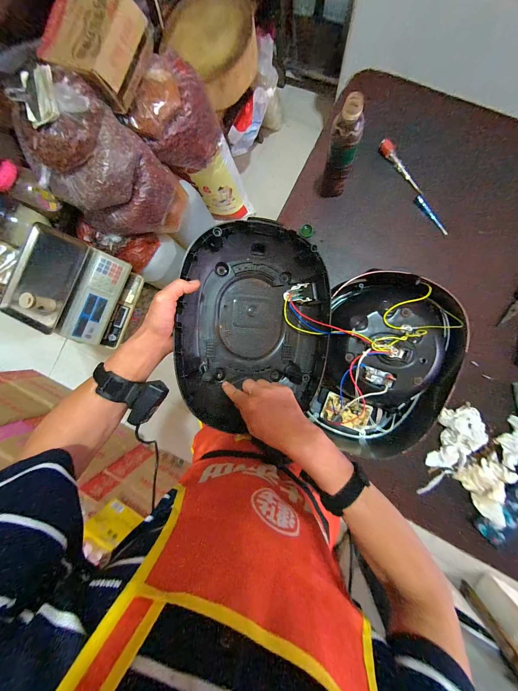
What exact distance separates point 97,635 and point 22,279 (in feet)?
3.54

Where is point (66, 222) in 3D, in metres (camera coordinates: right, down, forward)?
(-0.779, -0.498, 0.996)

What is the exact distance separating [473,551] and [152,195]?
4.393 feet

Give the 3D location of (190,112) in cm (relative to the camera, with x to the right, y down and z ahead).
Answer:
(-23.0, -78.8, 83.2)

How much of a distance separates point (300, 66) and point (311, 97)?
139 mm

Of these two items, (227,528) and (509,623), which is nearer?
(227,528)

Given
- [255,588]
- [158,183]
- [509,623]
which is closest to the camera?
[255,588]

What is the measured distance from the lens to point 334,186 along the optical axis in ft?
1.93

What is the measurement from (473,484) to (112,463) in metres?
1.37

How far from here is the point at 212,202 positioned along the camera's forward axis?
4.082 feet

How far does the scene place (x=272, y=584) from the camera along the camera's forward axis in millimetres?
219

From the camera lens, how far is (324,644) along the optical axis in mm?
204

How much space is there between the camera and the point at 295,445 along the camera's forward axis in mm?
357

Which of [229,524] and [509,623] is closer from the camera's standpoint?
[229,524]

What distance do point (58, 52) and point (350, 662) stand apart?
133.8 centimetres

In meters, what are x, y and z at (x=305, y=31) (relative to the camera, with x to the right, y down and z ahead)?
(0.229, -1.545, 1.211)

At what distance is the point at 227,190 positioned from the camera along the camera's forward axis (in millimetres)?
1186

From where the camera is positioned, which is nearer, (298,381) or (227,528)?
(227,528)

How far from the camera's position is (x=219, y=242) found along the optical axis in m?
0.40

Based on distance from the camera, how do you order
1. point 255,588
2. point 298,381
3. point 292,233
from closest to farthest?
point 255,588 → point 292,233 → point 298,381

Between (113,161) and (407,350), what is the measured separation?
92.4cm

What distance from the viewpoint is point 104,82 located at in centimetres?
70.1

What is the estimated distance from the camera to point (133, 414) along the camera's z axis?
1.190ft
